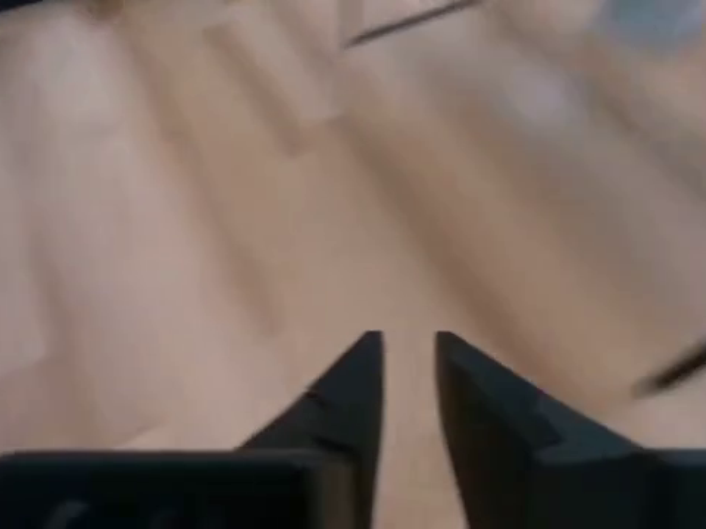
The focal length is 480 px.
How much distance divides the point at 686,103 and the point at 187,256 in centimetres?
48.3

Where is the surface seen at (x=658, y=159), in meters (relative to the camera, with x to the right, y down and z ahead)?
(0.273, -0.094, 0.416)

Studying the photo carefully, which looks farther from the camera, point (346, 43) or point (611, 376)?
point (346, 43)

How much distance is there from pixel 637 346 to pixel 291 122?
334 mm

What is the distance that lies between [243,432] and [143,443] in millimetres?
60

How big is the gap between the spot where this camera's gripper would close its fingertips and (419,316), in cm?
23.2

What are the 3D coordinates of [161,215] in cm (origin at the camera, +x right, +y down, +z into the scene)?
(-15.1, -3.9, 38.1)

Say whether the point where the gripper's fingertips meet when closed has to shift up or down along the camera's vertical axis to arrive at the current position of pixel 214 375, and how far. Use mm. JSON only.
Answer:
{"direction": "down", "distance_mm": 53}

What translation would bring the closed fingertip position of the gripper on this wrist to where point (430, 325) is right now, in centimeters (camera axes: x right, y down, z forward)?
(4.0, 2.3, 22.6)

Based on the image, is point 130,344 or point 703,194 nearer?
point 130,344

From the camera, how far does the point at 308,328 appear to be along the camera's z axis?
0.33 metres

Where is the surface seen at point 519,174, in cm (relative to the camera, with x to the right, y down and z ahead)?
(14.3, -7.8, 40.6)

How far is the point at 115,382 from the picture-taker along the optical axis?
312 mm

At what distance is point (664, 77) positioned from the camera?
1.550ft

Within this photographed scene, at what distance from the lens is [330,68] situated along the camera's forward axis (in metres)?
0.47

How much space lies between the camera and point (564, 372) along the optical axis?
0.32 metres

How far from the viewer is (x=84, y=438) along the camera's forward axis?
0.29 m

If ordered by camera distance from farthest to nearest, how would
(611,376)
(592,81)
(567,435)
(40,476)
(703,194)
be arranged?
1. (592,81)
2. (703,194)
3. (611,376)
4. (567,435)
5. (40,476)

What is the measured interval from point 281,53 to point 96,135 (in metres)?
0.19

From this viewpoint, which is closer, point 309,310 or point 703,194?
point 309,310

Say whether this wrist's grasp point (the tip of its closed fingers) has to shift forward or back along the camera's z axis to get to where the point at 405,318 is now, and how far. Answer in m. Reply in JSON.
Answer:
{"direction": "forward", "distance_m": 0.229}

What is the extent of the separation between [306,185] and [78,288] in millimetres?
185

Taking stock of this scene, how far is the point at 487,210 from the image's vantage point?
387 millimetres

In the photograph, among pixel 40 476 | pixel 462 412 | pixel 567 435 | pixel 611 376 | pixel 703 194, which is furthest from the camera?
pixel 703 194

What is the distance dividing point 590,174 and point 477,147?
0.10 metres

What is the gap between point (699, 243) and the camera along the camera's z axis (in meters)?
0.37

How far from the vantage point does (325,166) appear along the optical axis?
40.8 centimetres
